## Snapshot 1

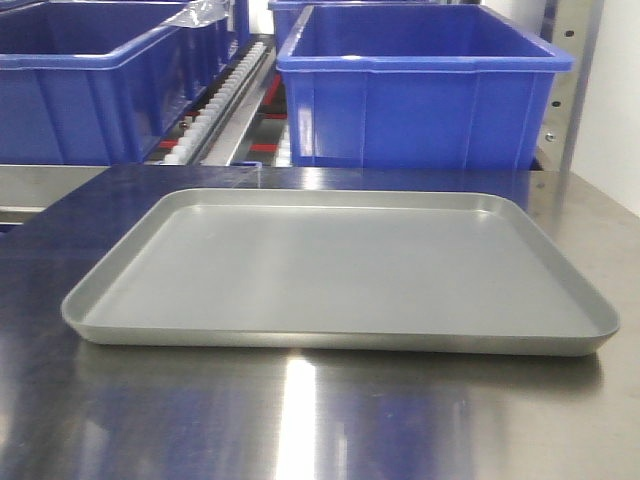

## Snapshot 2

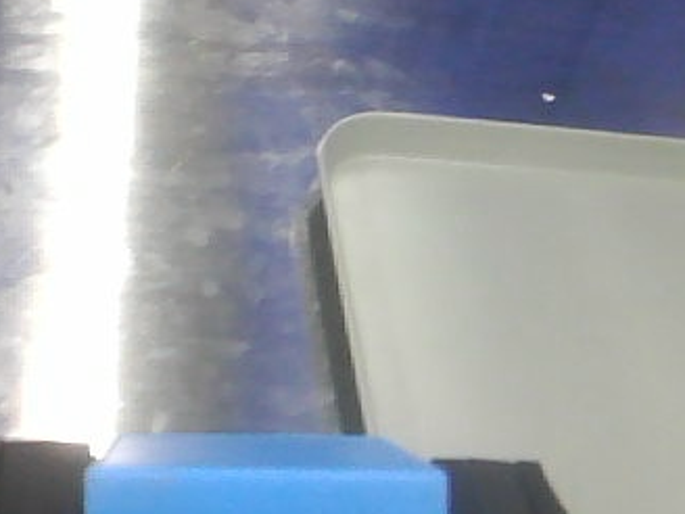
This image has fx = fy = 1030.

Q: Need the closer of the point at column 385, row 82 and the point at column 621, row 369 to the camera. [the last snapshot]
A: The point at column 621, row 369
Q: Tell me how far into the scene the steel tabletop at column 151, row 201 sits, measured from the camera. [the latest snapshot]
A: 14.9in
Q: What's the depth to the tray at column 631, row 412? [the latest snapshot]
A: 14.6in
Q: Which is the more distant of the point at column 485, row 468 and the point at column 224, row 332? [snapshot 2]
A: The point at column 224, row 332
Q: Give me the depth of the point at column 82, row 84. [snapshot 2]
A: 16.0in
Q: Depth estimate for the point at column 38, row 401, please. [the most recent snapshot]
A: 12.3in
